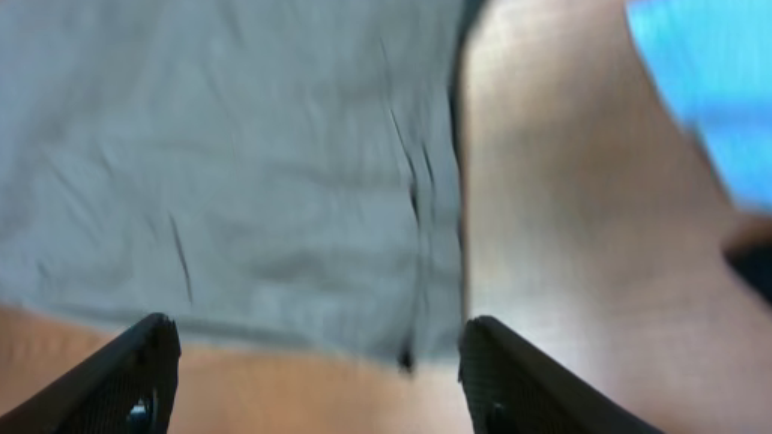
<question>If the cloth @ (718, 23) is the target, which direction of camera turn would correct the aim, right or left?
(A) right
(B) left</question>
<answer>A</answer>
<question>Would the centre of the photo get closer to the cloth @ (718, 23) if the cloth @ (718, 23) were nudged slightly rightward?
(A) yes
(B) no</question>
<answer>B</answer>
